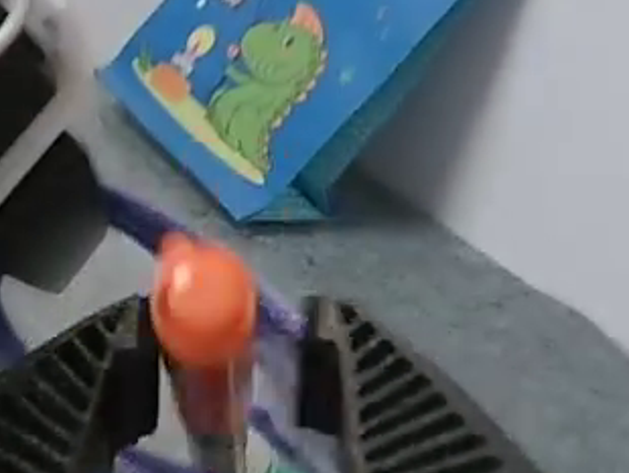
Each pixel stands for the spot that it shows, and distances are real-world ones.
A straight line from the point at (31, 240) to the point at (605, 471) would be 34.5 cm long.
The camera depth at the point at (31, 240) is 15.2 cm.
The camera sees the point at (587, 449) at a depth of 44.1 cm.
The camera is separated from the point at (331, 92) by 52.9 cm.
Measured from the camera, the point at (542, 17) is 53.4 cm away.
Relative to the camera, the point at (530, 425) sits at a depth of 44.4 cm.
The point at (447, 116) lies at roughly 59.4 cm from the camera.
